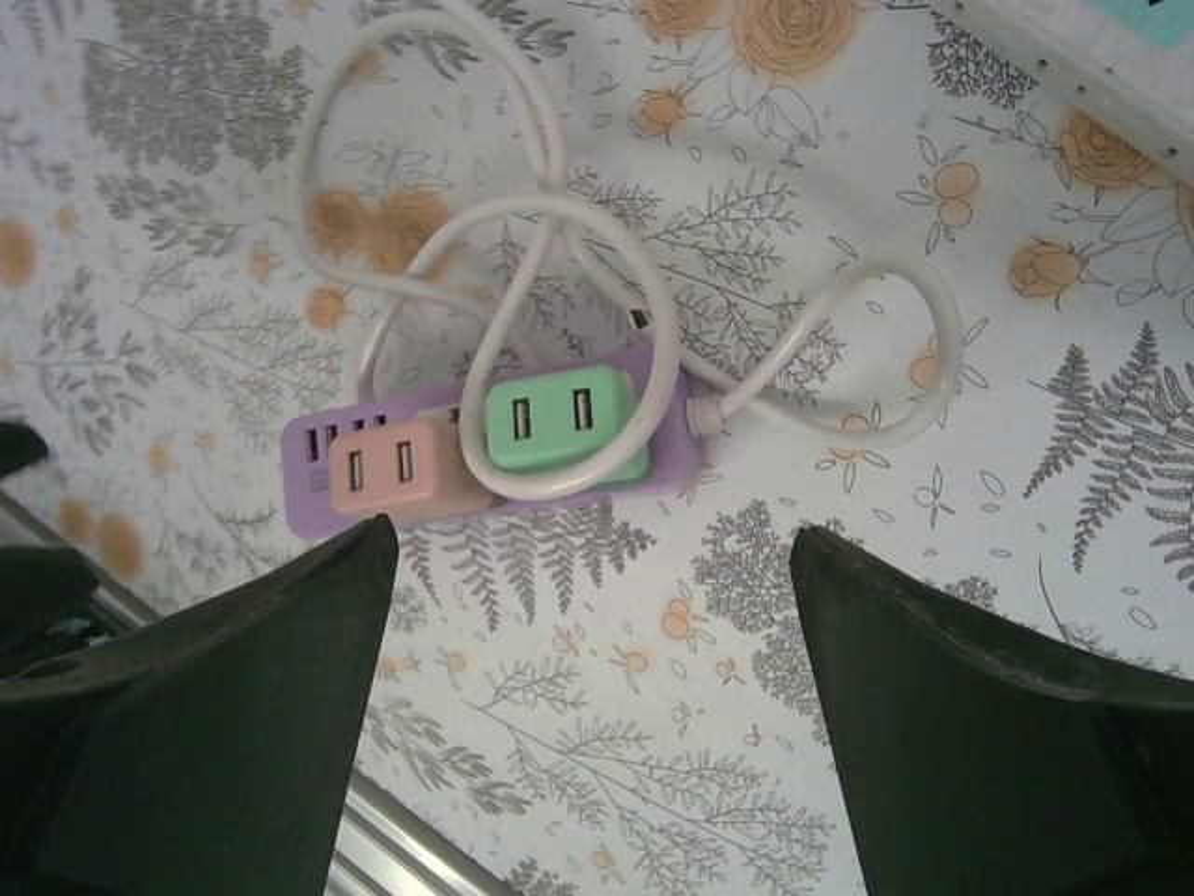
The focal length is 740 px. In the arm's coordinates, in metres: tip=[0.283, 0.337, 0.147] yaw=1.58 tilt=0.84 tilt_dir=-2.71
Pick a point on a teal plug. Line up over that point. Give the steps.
Teal plug: pixel (549, 420)
Spot straight below the gripper: (747, 457)
Offset right in the image ≈ -0.036 m
Offset up in the image ≈ 0.018 m
Image right, in the arm's axes = (cos(yaw), sin(yaw)) = (cos(1.58), sin(1.58)) = (-0.009, 1.000)
Image up, in the arm's axes = (-sin(yaw), cos(yaw)) = (-1.000, -0.009)
Move = offset right · image right + offset up · image up = -0.036 · (-0.009, 1.000) + 0.018 · (-1.000, -0.009) = (-0.018, -0.036) m
New position = tip + move = (0.283, 0.337) + (-0.018, -0.036) = (0.265, 0.301) m
Distance to move = √((-0.018)² + (-0.036)²) = 0.040 m
Lined up to begin with (within 0.02 m)? 0.040 ≥ 0.02, so no
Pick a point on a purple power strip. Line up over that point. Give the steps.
Purple power strip: pixel (312, 518)
Spot straight below the gripper: (747, 457)
Offset right in the image ≈ -0.152 m
Offset up in the image ≈ -0.026 m
Image right, in the arm's axes = (cos(yaw), sin(yaw)) = (cos(1.58), sin(1.58)) = (-0.009, 1.000)
Image up, in the arm's axes = (-sin(yaw), cos(yaw)) = (-1.000, -0.009)
Move = offset right · image right + offset up · image up = -0.152 · (-0.009, 1.000) + (-0.026) · (-1.000, -0.009) = (0.027, -0.152) m
New position = tip + move = (0.283, 0.337) + (0.027, -0.152) = (0.310, 0.185) m
Distance to move = √(0.027² + (-0.152)²) = 0.154 m
Lined up to begin with (within 0.02 m)? 0.154 ≥ 0.02, so no
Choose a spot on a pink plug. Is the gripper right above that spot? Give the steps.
Pink plug: pixel (403, 471)
Spot straight below the gripper: (747, 457)
Offset right in the image ≈ -0.080 m
Offset up in the image ≈ 0.003 m
Image right, in the arm's axes = (cos(yaw), sin(yaw)) = (cos(1.58), sin(1.58)) = (-0.009, 1.000)
Image up, in the arm's axes = (-sin(yaw), cos(yaw)) = (-1.000, -0.009)
Move = offset right · image right + offset up · image up = -0.080 · (-0.009, 1.000) + 0.003 · (-1.000, -0.009) = (-0.002, -0.080) m
New position = tip + move = (0.283, 0.337) + (-0.002, -0.080) = (0.281, 0.257) m
Distance to move = √((-0.002)² + (-0.080)²) = 0.080 m
Lined up (within 0.02 m)? 0.080 ≥ 0.02, so no
